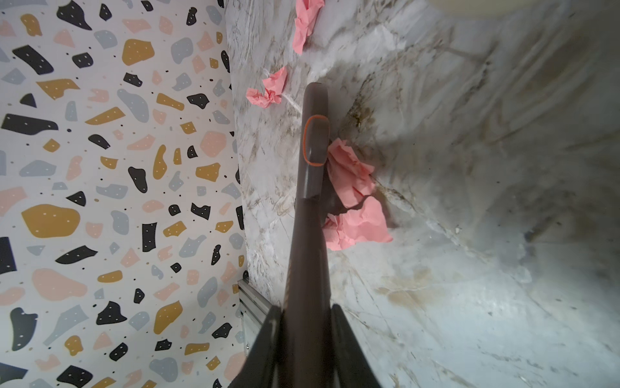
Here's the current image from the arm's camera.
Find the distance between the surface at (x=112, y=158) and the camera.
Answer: It's about 0.408 meters away.
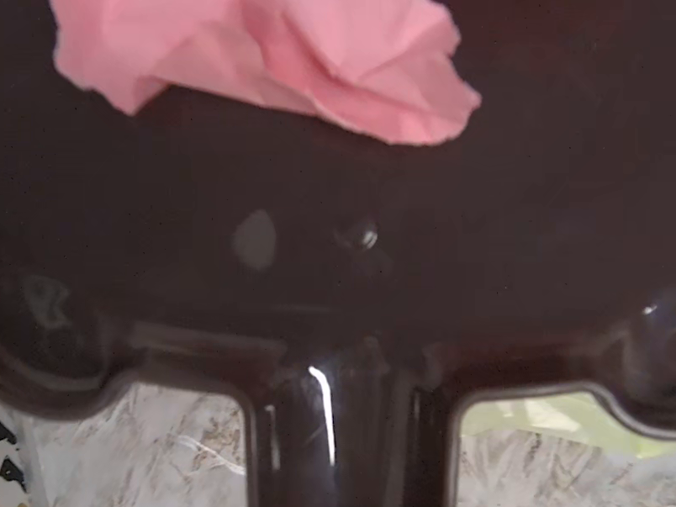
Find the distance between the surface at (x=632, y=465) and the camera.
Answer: It's about 0.351 meters away.
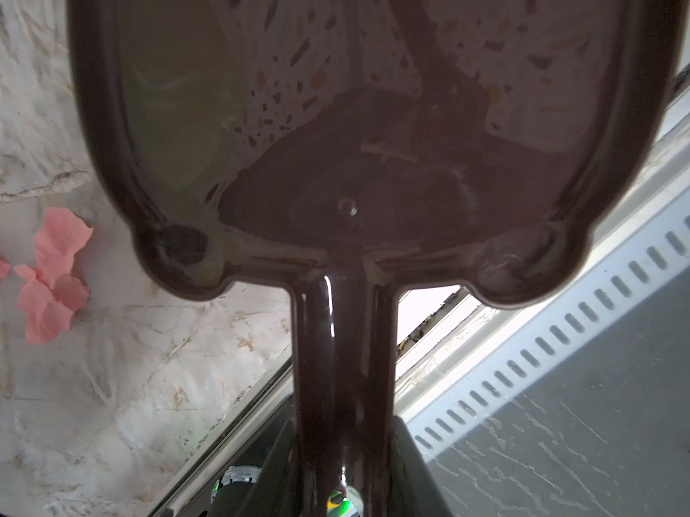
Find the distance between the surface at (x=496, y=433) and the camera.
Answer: It's about 0.213 meters away.
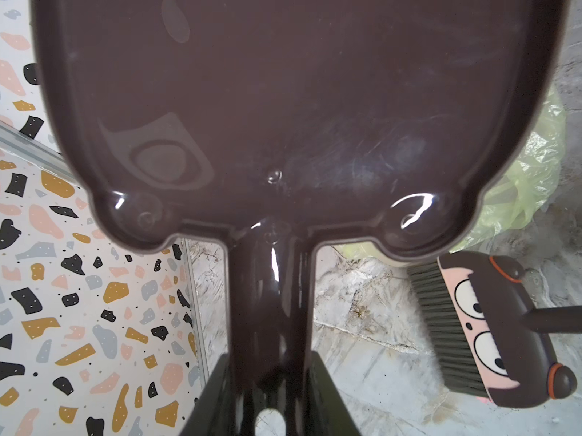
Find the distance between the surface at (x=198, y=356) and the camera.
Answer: It's about 0.571 meters away.
